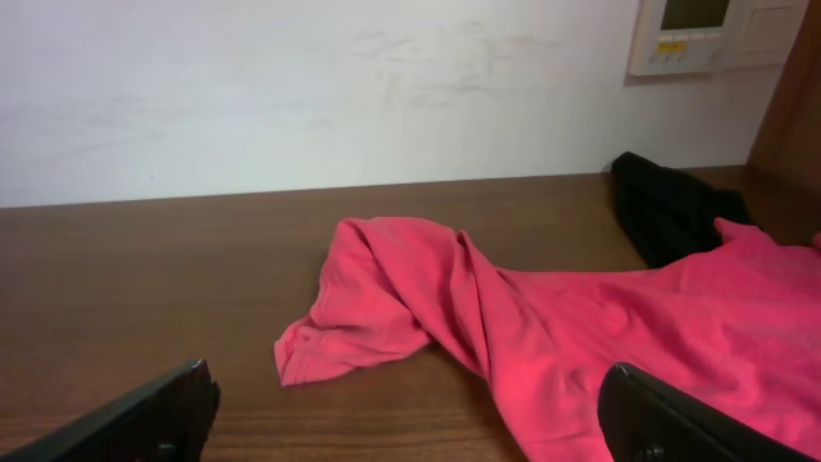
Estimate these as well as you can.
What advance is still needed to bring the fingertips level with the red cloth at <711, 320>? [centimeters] Roughly 17.8 centimeters ahead of the tips.
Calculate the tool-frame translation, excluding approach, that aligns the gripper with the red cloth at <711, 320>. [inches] In the gripper's own frame, pointing the fingers straight at the red cloth at <711, 320> calls for a shift of 8.8 inches right and 4.5 inches down.
